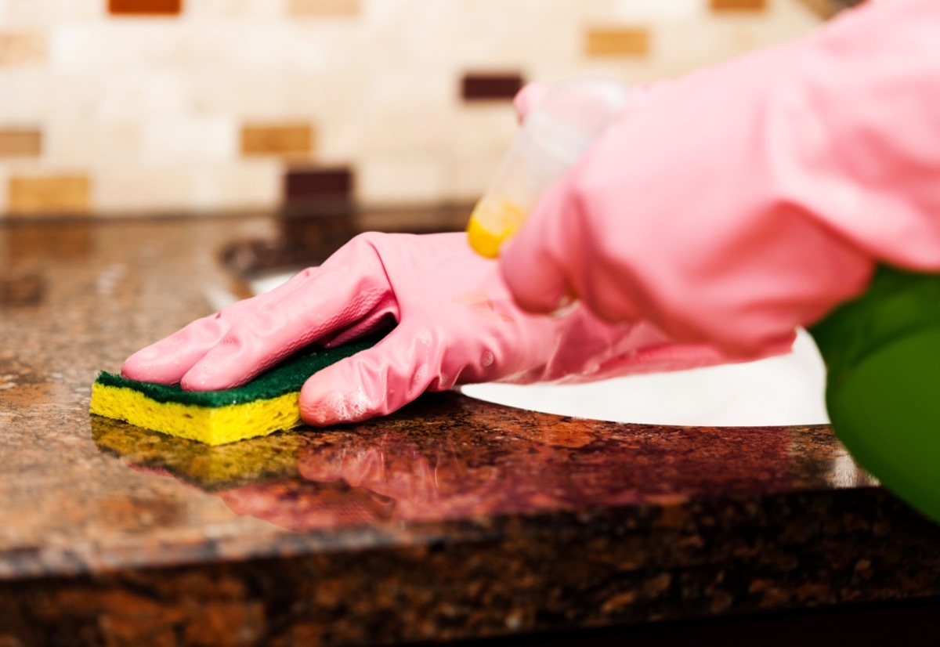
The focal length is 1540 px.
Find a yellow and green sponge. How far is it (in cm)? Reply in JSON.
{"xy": [219, 406], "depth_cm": 58.7}
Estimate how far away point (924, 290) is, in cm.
50.4
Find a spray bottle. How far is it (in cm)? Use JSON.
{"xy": [542, 156], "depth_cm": 53.7}
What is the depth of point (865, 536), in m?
0.570
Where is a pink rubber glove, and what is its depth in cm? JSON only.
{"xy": [418, 346], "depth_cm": 63.5}
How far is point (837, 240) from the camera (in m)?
0.480
